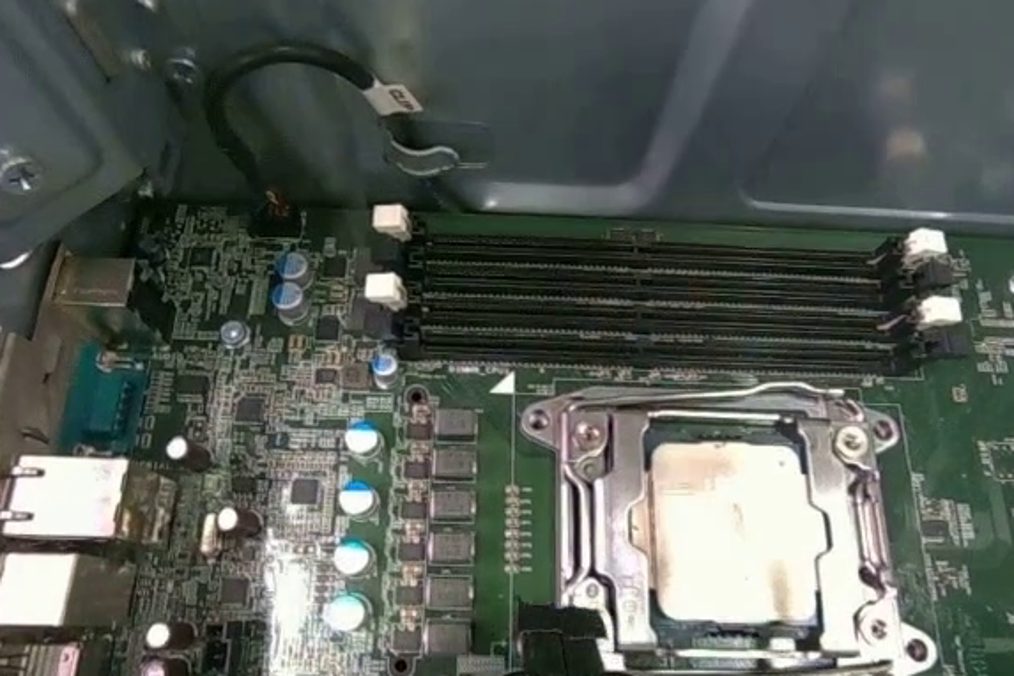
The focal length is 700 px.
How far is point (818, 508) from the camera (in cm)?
17.8
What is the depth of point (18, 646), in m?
0.147
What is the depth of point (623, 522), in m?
0.173
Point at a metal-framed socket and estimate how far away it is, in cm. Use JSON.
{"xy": [574, 521], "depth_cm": 17.5}
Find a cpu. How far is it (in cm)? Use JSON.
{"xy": [729, 531], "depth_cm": 17.3}
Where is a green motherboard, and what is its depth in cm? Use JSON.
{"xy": [287, 521], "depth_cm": 17.5}
